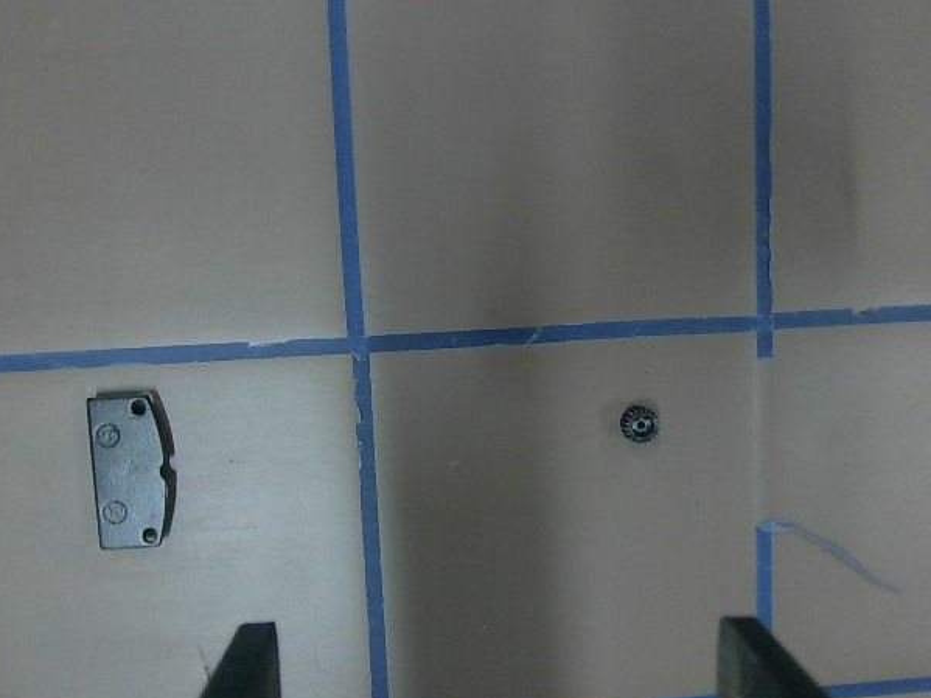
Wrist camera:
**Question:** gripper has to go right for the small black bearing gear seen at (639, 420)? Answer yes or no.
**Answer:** Yes

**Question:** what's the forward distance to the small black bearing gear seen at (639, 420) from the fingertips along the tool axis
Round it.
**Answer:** 11 inches

